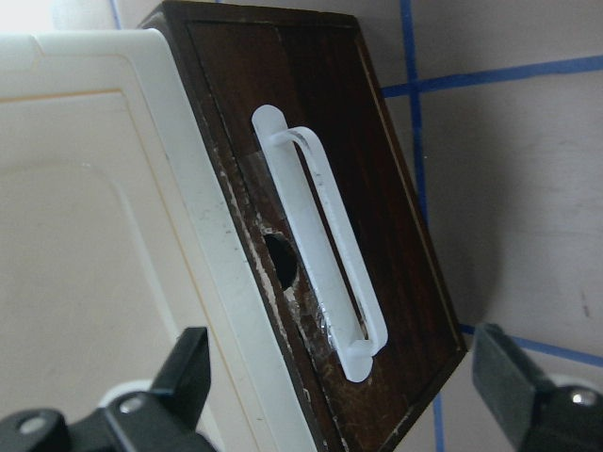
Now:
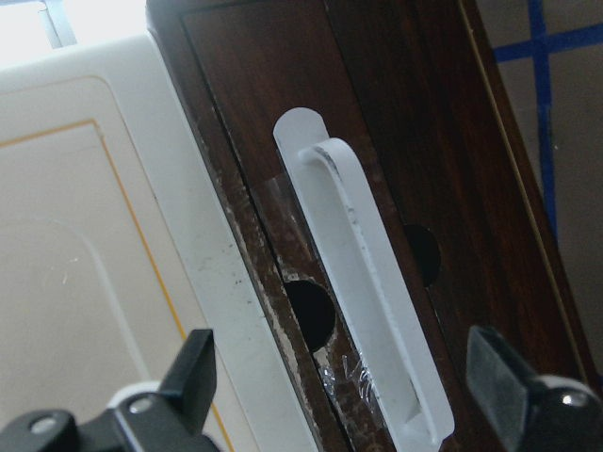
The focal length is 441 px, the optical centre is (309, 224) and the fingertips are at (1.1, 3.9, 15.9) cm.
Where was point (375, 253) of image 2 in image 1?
[335, 206]
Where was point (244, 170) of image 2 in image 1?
[233, 145]
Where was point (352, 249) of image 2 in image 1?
[309, 211]
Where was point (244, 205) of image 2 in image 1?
[234, 171]
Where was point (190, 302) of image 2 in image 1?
[194, 244]
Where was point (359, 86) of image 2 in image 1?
[303, 97]
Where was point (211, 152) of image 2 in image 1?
[210, 127]
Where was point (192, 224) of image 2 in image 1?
[194, 182]
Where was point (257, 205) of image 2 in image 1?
[243, 172]
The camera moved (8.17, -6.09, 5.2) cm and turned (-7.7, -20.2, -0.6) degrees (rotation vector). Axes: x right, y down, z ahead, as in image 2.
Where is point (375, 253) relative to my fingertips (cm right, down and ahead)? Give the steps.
In image 1: (335, 206)
Lens distortion: small
Without the rotation = (335, 206) rotated by (7.7, 20.2, 0.6) degrees = (504, 142)
Disparity in x = 504 - 375 = 129 px
Pixels from centre = 504 - 309 = 195 px
Depth = (focal length · move right - pixels from centre · move ahead) / disparity = (441 · 8.17 - 195 · 5.2) / 129 = (3602.97 - 1014) / 129 = 2588.97 / 129 = 20.1 cm
Right of the camera = (x - centre x) · depth / focal length = (375 - 309) · 20.1 / 441 = 3.0 cm
Down from the camera = (y - centre y) · depth / focal length = (253 - 224) · 20.1 / 441 = 1.3 cm
Offset = (right, down, depth) - fingertips = (3.0, 1.3, 20.1) - (1.1, 3.9, 15.9) = (1.9, -2.6, 4.2) cm
Is that point where the fingertips would close? no
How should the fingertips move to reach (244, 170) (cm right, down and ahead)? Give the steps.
In image 1: (233, 145)
Lens distortion: small
Without the rotation = (233, 145) rotated by (7.7, 20.2, 0.6) degrees = (392, 81)
Disparity in x = 392 - 244 = 148 px
Pixels from centre = 392 - 309 = 83 px
Depth = (focal length · move right - pixels from centre · move ahead) / disparity = (441 · 8.17 - 83 · 5.2) / 148 = (3602.97 - 431.6) / 148 = 3171.37 / 148 = 21.4 cm
Right of the camera = (x - centre x) · depth / focal length = (244 - 309) · 21.4 / 441 = -3.2 cm
Down from the camera = (y - centre y) · depth / focal length = (170 - 224) · 21.4 / 441 = -2.6 cm
Offset = (right, down, depth) - fingertips = (-3.2, -2.6, 21.4) - (1.1, 3.9, 15.9) = (-4.3, -6.5, 5.5) cm
Is that point where the fingertips would close? no
